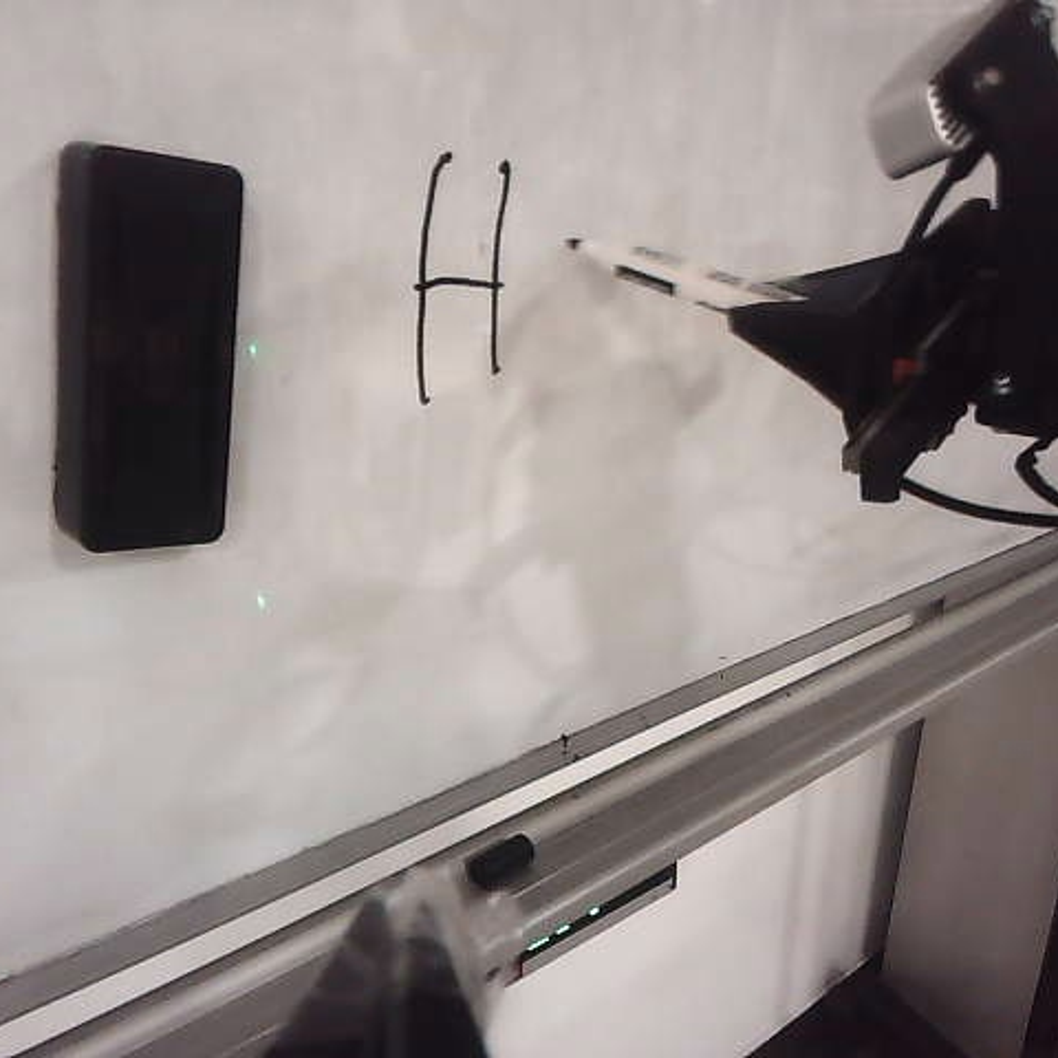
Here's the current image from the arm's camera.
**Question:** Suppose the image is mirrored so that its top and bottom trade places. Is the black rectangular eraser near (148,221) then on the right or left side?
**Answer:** Left

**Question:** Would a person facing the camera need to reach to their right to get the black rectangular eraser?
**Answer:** Yes

